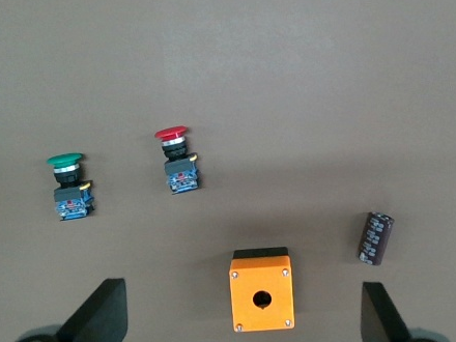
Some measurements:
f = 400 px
What's the distance between the gripper's fingertips and the orange box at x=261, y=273?
(A) 0.32 m
(B) 0.17 m
A

